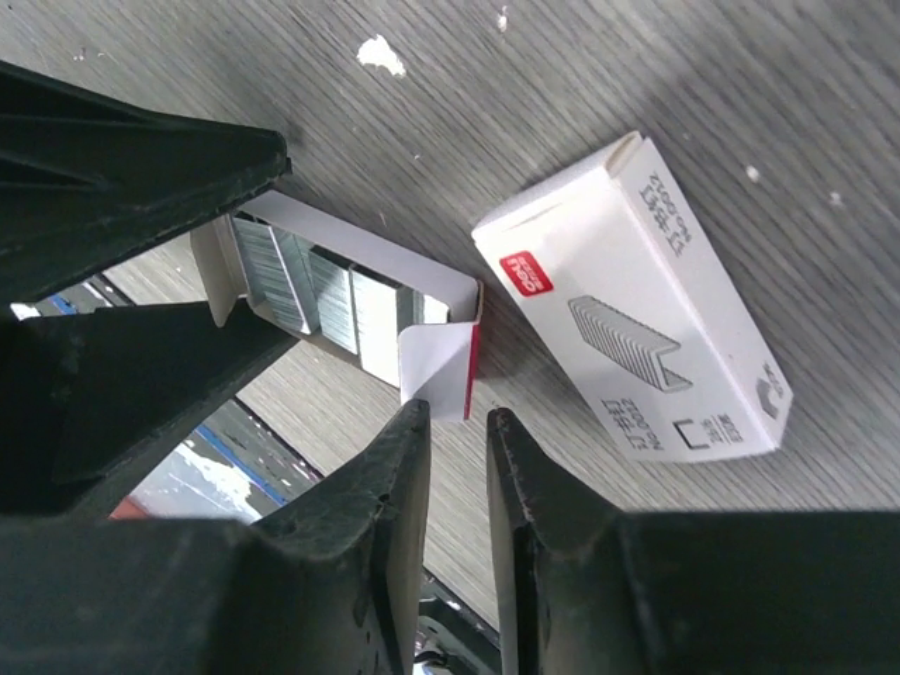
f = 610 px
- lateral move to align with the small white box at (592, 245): Right 2.2 centimetres.
